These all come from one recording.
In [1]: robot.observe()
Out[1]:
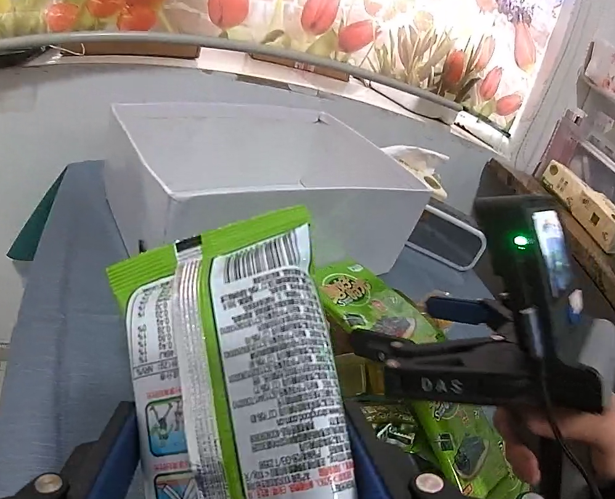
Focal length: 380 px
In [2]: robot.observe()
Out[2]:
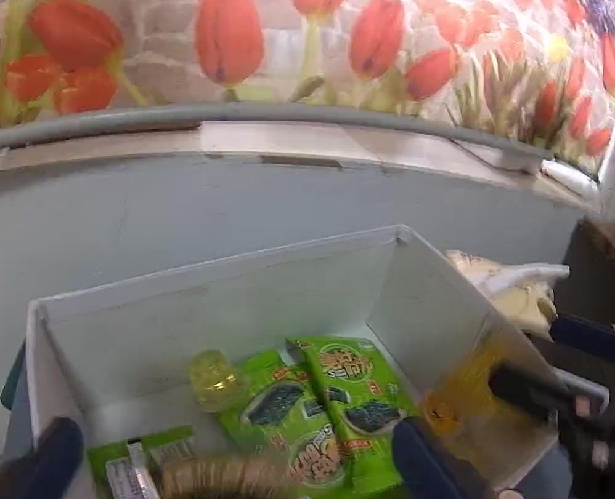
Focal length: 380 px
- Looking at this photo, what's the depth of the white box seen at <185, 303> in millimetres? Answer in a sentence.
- It's roughly 233mm from the lens.
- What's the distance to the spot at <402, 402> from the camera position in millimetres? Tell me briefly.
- About 264mm.
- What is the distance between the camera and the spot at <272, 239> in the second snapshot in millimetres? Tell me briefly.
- Roughly 434mm from the viewpoint.
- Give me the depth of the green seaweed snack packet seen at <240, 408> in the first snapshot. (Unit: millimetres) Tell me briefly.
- Somewhere near 94mm.
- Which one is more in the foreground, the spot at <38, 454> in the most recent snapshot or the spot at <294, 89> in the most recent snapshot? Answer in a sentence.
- It's the spot at <38, 454> in the most recent snapshot.
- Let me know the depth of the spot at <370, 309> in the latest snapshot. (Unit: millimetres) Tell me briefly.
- Around 361mm.
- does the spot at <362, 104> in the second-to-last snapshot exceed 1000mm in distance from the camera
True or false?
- False
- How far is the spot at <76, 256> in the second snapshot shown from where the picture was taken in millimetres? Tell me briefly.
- 370mm from the camera.
